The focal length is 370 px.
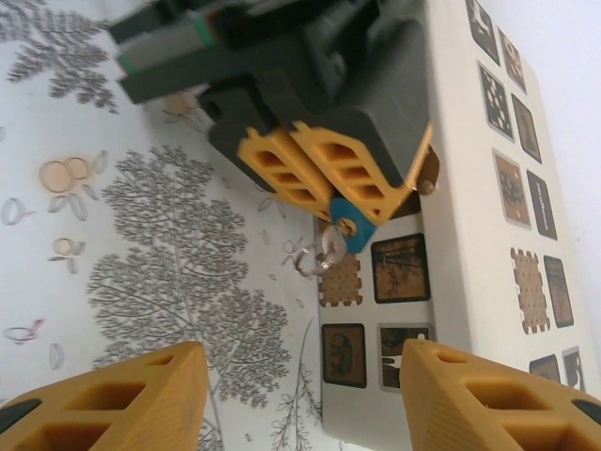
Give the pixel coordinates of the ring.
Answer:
[320,253]

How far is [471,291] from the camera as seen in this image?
0.138m

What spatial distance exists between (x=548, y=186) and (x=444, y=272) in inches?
5.85

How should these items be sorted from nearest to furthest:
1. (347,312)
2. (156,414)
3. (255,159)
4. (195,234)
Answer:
(156,414) < (255,159) < (195,234) < (347,312)

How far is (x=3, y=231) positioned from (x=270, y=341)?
0.369 ft

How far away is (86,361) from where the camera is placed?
0.123m

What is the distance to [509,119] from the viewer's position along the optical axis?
21.2 cm

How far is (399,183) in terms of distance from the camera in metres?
0.114

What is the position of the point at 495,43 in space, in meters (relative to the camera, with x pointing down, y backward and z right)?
(-0.111, -0.224, 0.119)

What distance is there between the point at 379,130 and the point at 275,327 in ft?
0.381

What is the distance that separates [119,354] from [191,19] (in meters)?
0.111

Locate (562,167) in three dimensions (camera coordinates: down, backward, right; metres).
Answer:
(-0.079, -0.509, 0.364)

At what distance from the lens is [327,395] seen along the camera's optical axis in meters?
0.188

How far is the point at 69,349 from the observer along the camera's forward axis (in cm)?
12.1

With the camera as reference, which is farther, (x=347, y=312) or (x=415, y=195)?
(x=347, y=312)

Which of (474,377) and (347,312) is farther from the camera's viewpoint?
(347,312)

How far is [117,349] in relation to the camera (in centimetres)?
13.0

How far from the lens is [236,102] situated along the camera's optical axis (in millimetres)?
105
